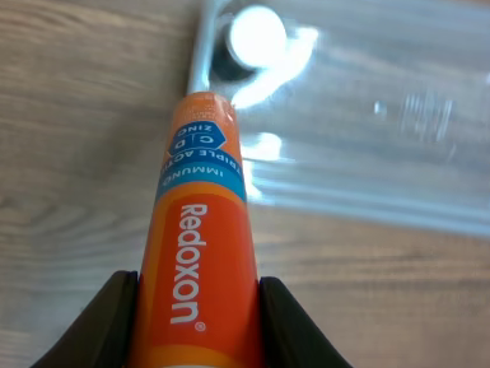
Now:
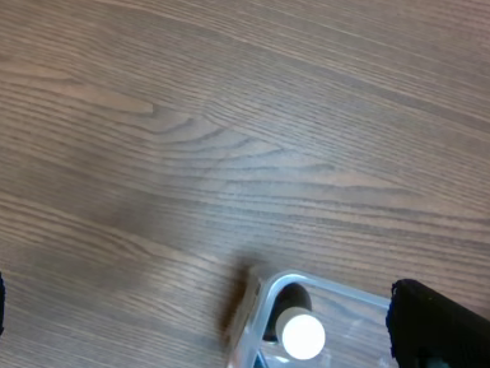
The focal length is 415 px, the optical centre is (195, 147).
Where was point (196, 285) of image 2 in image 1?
[149, 54]
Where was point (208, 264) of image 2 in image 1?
[157, 26]
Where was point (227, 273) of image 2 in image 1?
[180, 33]
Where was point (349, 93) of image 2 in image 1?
out of view
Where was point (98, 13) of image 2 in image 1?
out of view
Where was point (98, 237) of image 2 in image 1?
[21, 13]
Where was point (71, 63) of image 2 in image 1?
out of view
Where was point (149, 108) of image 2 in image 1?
out of view
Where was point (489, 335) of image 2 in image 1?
on the gripper
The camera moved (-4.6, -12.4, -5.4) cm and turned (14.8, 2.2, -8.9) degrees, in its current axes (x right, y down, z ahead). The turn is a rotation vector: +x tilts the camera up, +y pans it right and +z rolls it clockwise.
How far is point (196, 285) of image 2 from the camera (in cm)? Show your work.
Same point in image 1: (149, 54)
Lens distortion: small
Corrected for the turn = (149, 54) rotated by (-14.8, -2.2, 8.9) degrees = (141, 155)
Shift in y = 155 − 285 = -130 px
Pixels from centre = 155 − 147 = 8 px
Depth = (focal length × move down − pixels from centre × move ahead) ÷ shift = (415 × (-12.4) − 8 × (-5.4)) ÷ (-130) = (-5146 − (-43.2)) ÷ (-130) = -5102.8 ÷ (-130) = 39.3 cm
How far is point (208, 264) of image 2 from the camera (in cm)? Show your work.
Same point in image 1: (157, 26)
Lens distortion: small
Corrected for the turn = (157, 26) rotated by (-14.8, -2.2, 8.9) degrees = (153, 130)
Shift in y = 130 − 264 = -134 px
Pixels from centre = 130 − 147 = -17 px
Depth = (focal length × move down − pixels from centre × move ahead) ÷ shift = (415 × (-12.4) − (-17) × (-5.4)) ÷ (-134) = (-5146 − 91.8) ÷ (-134) = -5237.8 ÷ (-134) = 39.1 cm
